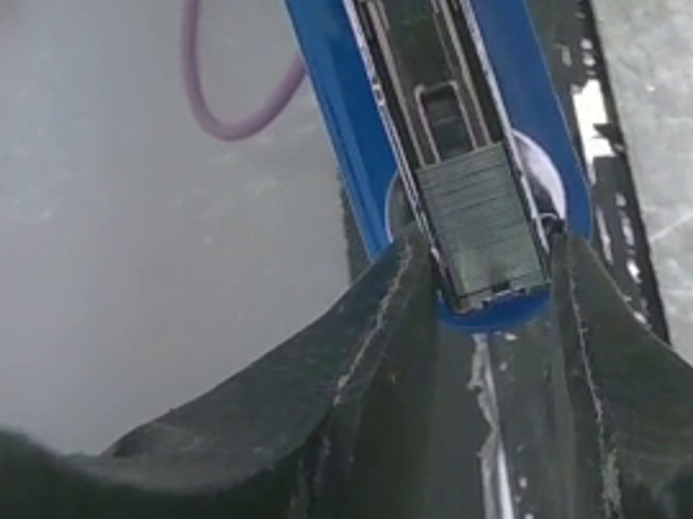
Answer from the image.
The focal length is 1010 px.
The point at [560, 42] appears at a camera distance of 14.4 inches.
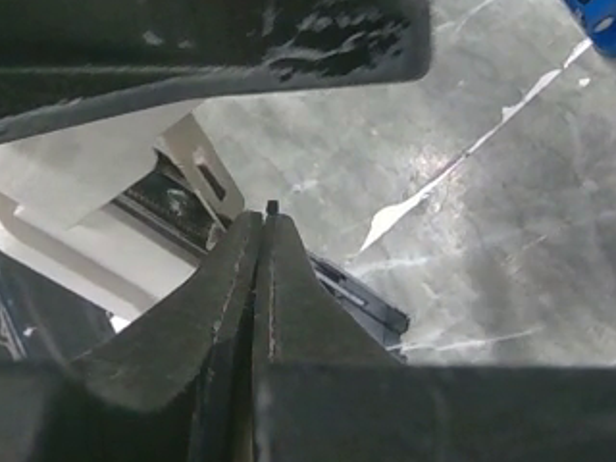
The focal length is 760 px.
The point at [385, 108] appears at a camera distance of 10.3 inches.
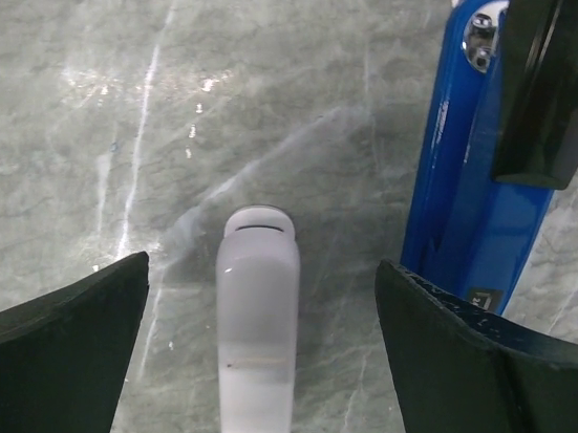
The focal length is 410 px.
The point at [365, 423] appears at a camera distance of 8.1 inches.
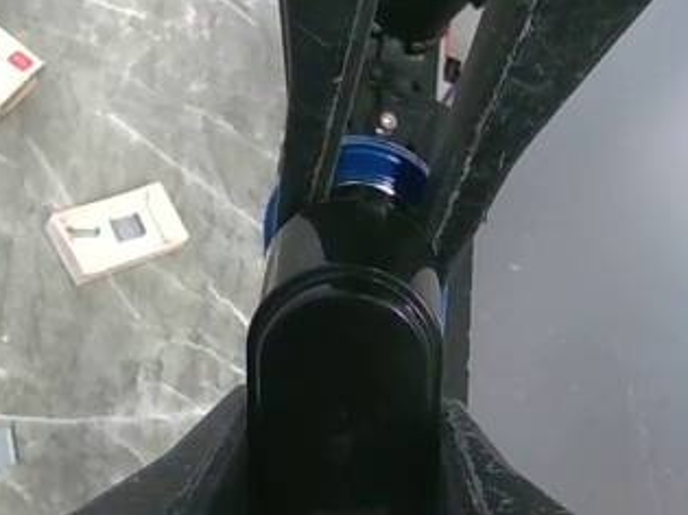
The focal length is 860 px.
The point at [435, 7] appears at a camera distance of 18.3 inches.
